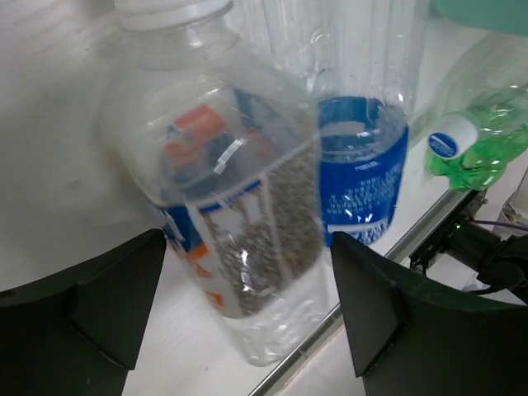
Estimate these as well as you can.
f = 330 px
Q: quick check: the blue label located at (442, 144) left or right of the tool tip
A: right
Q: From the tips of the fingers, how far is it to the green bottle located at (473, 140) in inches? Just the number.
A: 8.5
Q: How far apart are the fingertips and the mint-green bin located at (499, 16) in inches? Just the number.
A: 7.3
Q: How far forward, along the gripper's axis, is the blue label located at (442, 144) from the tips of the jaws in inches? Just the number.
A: 4.6
